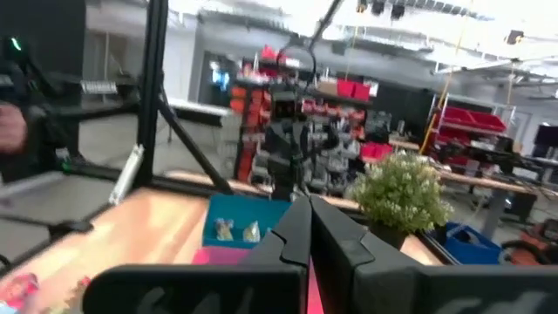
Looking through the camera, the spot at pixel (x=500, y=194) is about 2541mm away.
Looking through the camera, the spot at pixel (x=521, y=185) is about 2497mm away.
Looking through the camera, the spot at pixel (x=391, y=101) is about 3645mm away.
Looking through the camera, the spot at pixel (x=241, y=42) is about 4033mm away.
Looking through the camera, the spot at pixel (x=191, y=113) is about 3557mm away.
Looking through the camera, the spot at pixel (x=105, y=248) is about 454mm away.
